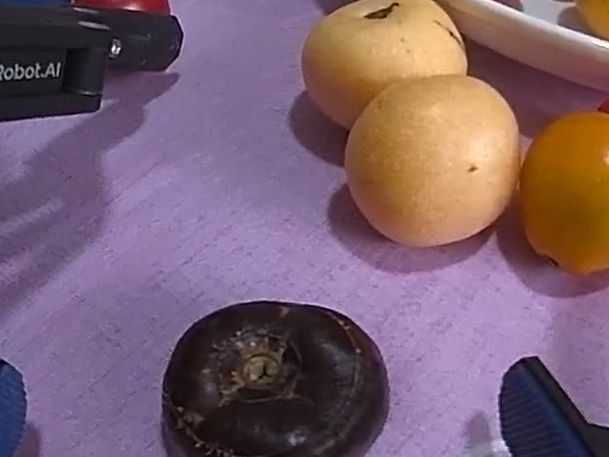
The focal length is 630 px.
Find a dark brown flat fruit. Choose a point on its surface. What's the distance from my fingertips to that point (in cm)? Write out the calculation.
Where the fingertips would meet: pixel (266, 369), depth ≈ 12.9 cm
Dark brown flat fruit: pixel (275, 401), depth ≈ 11.1 cm
Ahead = object depth − fingertip depth = 11.1 − 12.9 = -1.8 cm
Right of the fingertips ≈ 0.2 cm
Down from the fingertips ≈ 0.1 cm
Total distance = √(ahead² + right² + down²) = √((-1.8)² + 0.2² + 0.1²) = 1.8 cm
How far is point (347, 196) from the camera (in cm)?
17.3
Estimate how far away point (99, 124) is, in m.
0.199
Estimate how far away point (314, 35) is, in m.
0.172
